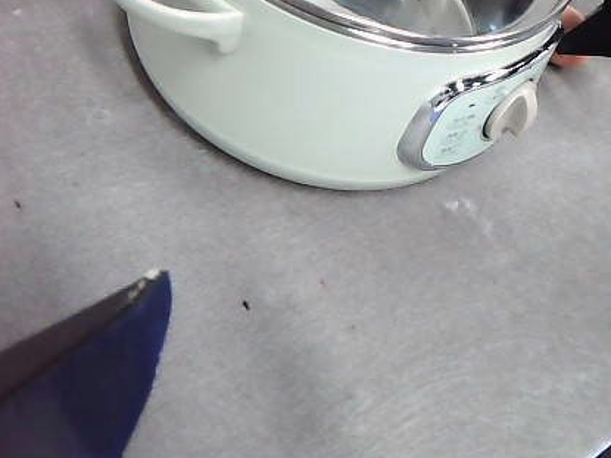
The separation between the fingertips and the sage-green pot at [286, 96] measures 20cm.
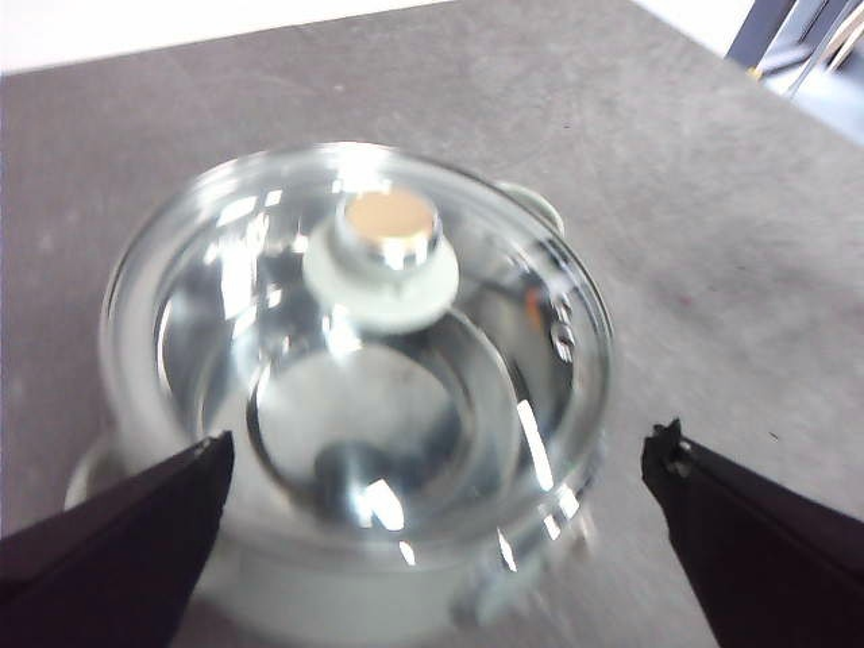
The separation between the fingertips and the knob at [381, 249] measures 14cm.
